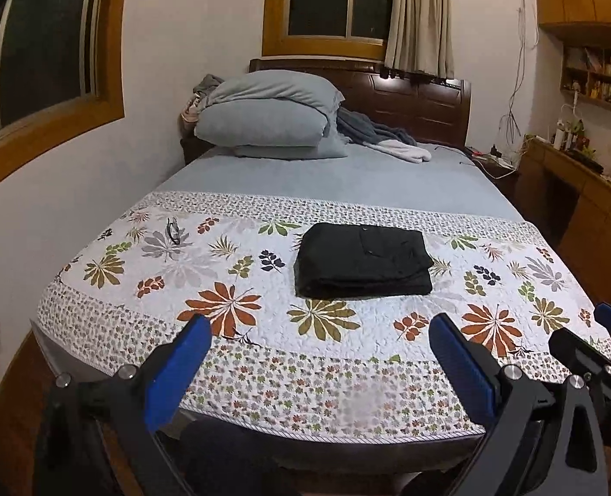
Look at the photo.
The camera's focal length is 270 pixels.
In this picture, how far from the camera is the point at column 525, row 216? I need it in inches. 74 inches
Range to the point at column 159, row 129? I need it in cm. 165 centimeters
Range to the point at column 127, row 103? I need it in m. 1.24 meters
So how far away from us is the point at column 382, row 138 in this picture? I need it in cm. 156 centimeters
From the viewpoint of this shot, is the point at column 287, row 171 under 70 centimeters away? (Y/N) N
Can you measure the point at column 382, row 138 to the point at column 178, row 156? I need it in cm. 162 centimeters
